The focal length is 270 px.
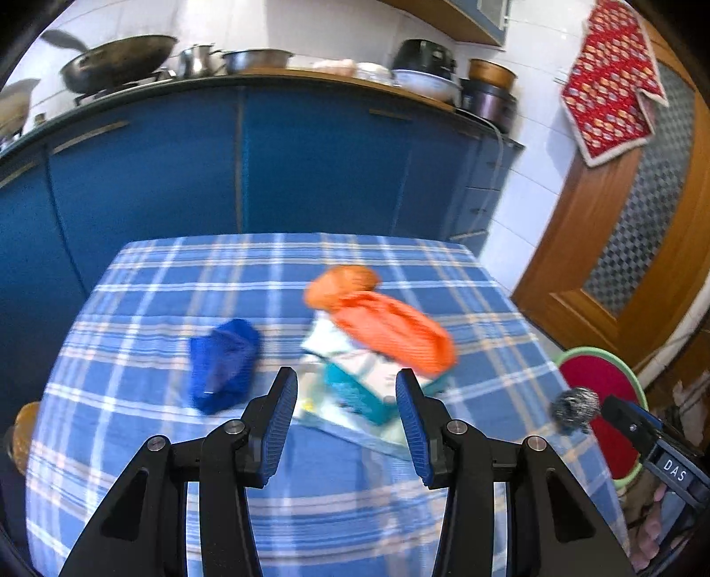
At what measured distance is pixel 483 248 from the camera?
1.369 metres

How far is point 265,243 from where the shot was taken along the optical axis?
35.9 centimetres

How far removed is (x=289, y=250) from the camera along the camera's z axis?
35.1 cm

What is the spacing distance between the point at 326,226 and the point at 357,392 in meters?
0.592

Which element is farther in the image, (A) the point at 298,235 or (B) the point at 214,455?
(A) the point at 298,235

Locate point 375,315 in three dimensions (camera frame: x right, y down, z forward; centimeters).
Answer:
(1.8, 0.8, 18.0)

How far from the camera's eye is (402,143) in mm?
636

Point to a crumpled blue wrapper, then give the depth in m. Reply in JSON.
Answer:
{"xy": [224, 364], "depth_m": 0.173}

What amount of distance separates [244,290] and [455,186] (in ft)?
2.952

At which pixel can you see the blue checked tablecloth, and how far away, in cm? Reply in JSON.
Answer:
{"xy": [147, 311], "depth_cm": 23.6}

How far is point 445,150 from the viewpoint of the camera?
742 millimetres

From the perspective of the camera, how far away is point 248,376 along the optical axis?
18.6 cm

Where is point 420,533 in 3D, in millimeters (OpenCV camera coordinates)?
(48, 152, 129)

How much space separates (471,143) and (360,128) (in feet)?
1.677

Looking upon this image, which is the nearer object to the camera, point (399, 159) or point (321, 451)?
point (321, 451)

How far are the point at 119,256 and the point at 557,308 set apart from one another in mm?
1558

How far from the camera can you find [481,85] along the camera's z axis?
76.7 cm

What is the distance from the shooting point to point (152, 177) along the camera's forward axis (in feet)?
1.163

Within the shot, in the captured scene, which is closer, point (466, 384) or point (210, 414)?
point (210, 414)

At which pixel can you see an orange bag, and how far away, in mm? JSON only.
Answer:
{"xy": [382, 320], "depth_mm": 178}
